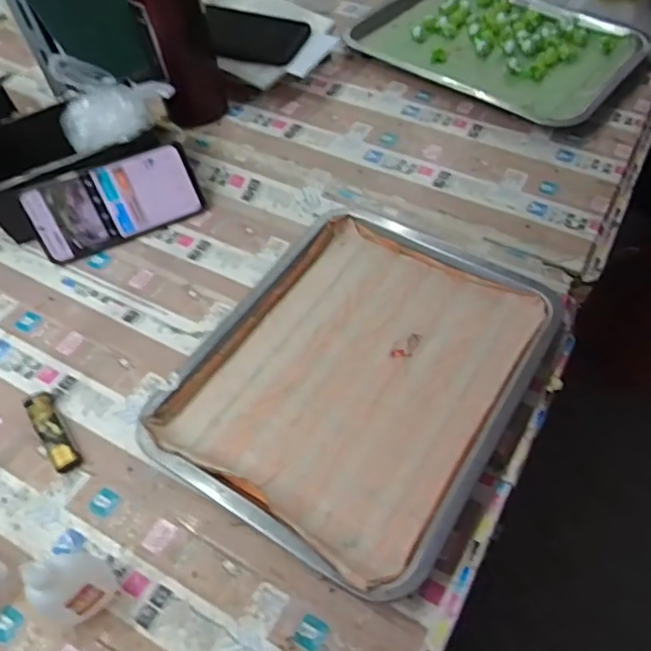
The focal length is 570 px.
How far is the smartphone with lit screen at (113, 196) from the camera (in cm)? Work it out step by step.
Edge pixels: (33, 230), (191, 168)
Real size ≈ 17.6 cm
Size in the image = √((191 - 33)² + (230 - 168)²) = 170 px
Distance from the camera = focal length · real size / size in the image = 570 · 17.6 / 170 = 59.0 cm
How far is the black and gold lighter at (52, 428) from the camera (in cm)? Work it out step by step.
Edge pixels: (35, 394), (70, 471)
Real size ≈ 7.1 cm
Size in the image = √((70 - 35)² + (471 - 394)²) = 85 px
Distance from the camera = focal length · real size / size in the image = 570 · 7.1 / 85 = 47.6 cm
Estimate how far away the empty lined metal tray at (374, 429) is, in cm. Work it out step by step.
Edge pixels: (423, 234), (262, 536)
Real size ≈ 29.9 cm
Size in the image = √((423 - 262)² + (536 - 234)²) = 342 px
Distance from the camera = focal length · real size / size in the image = 570 · 29.9 / 342 = 49.8 cm
